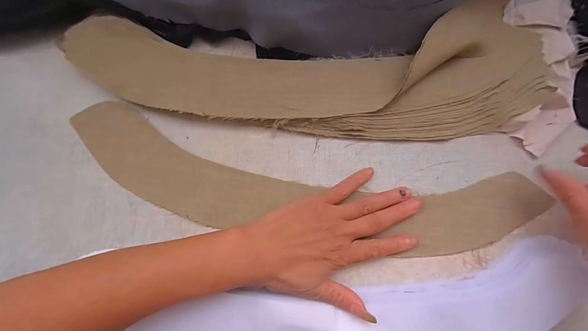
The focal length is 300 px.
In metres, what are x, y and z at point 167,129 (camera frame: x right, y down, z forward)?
(-0.128, -0.037, 0.299)

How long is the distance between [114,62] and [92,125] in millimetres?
67

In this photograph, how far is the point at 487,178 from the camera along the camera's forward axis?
296mm

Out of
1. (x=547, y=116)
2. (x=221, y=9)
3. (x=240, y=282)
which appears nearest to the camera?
(x=240, y=282)

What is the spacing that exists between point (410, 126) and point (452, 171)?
62 mm

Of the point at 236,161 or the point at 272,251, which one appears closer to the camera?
the point at 272,251

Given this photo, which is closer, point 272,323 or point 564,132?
point 272,323

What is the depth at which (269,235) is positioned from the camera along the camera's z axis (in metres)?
0.253

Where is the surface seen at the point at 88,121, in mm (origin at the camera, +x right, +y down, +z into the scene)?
(-206, -44, 296)

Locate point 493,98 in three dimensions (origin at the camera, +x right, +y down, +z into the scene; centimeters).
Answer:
(19.7, -6.6, 29.2)

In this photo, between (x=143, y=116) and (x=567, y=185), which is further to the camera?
(x=143, y=116)

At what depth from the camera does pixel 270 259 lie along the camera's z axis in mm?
247

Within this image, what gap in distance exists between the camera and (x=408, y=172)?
29.7 cm

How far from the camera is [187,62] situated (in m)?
0.291

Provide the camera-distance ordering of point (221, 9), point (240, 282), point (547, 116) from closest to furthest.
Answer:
1. point (240, 282)
2. point (221, 9)
3. point (547, 116)

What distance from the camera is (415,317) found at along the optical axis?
10.31 inches

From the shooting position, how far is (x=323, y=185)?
0.293 m

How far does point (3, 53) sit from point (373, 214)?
16.27 inches

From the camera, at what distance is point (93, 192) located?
0.290 meters

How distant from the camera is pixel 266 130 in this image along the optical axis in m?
0.302

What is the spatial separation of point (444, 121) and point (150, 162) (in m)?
0.295

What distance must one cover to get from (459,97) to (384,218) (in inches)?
5.55

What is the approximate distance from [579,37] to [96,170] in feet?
1.680
